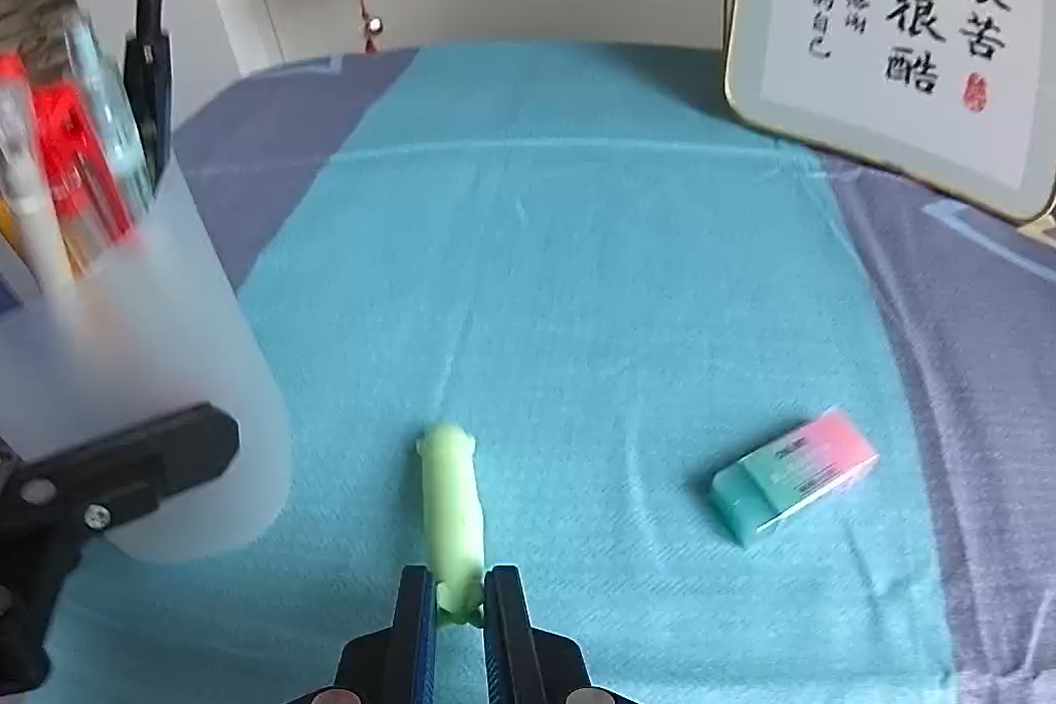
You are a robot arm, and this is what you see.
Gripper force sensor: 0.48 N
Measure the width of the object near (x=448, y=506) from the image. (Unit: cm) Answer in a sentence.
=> The span of the object near (x=448, y=506) from edge to edge is 1.5 cm.
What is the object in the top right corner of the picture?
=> A framed sign with Chinese writing
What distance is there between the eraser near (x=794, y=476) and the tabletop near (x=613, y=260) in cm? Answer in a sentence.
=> Measured point to point, the eraser near (x=794, y=476) and the tabletop near (x=613, y=260) are 11.1 cm apart.
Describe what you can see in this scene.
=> A table is covered with a teal and purple cloth, and a light green, tube-shaped object lies between the jaws of a black gripper. Several other things are around it, including a small pink and green block on the right and a framed sign behind it. Another black mechanical part reaches in from the left.
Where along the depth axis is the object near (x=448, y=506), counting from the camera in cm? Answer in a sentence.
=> The z-distance from the camera to the object near (x=448, y=506) is 15.4 cm.
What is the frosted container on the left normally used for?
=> Holding pens
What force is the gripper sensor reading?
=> The gripper force sensor reads 0.48 N.
